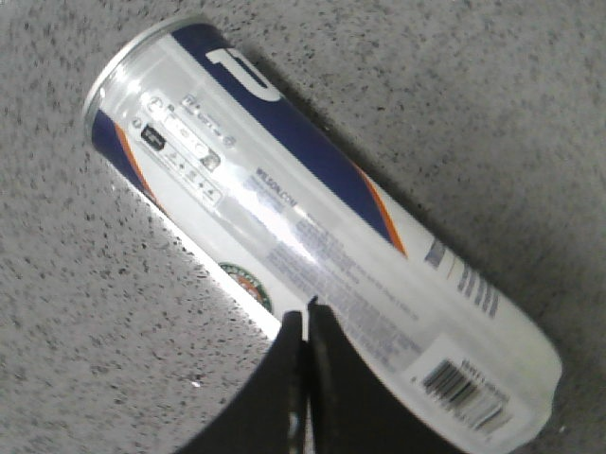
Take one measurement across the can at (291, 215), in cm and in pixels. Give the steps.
Real size ≈ 20.8 cm
Edges: (116, 54), (532, 437)
Size in the image = √((532 - 116)² + (437 - 54)²) = 565 px
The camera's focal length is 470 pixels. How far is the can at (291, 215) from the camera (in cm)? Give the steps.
Distance = focal length × real size / size in the image = 470 × 20.8 / 565 = 17.3 cm
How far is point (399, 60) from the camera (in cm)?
24.4
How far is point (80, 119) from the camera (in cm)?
25.2
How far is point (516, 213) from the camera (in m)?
0.24
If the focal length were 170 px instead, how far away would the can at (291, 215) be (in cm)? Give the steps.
Distance = focal length × real size / size in the image = 170 × 20.8 / 565 = 6.3 cm
